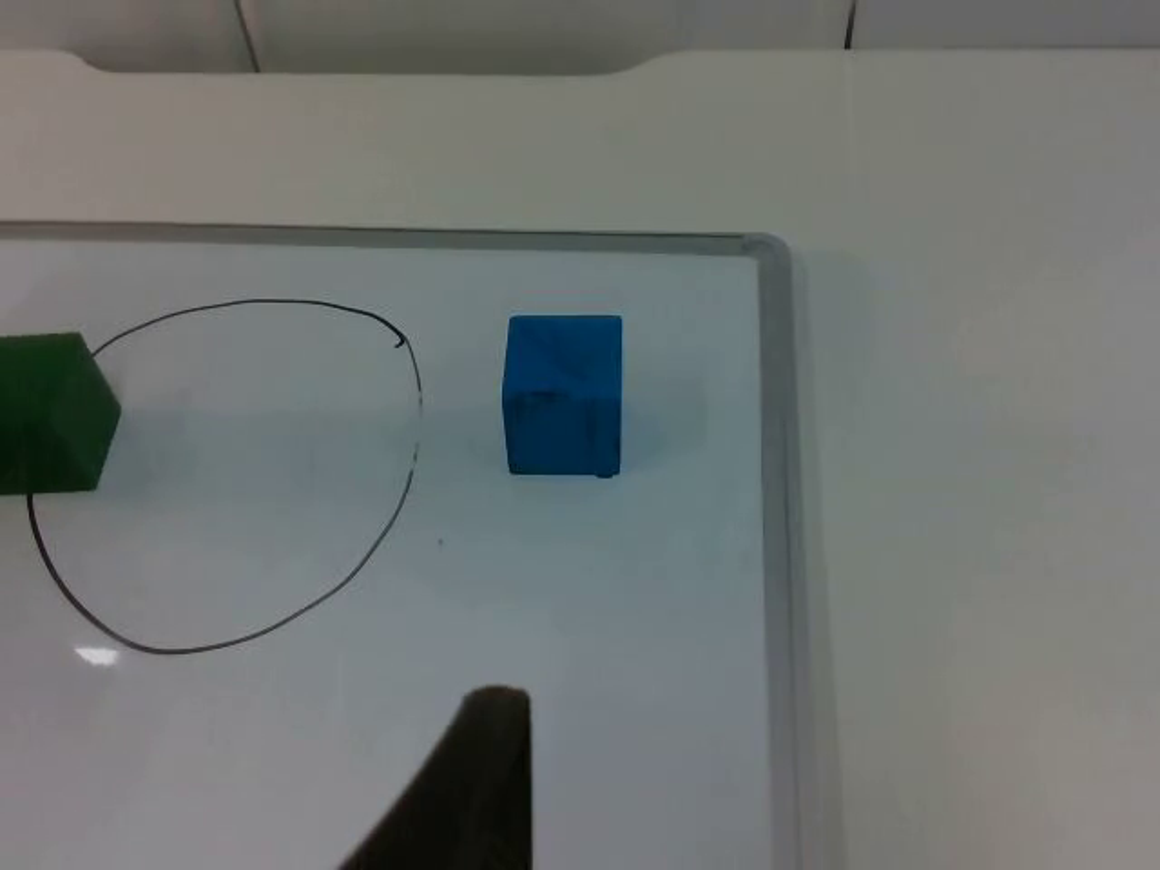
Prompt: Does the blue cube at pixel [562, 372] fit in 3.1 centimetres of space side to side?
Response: no

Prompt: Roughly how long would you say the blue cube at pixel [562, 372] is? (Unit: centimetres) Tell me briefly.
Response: My estimate is 6.8 centimetres.

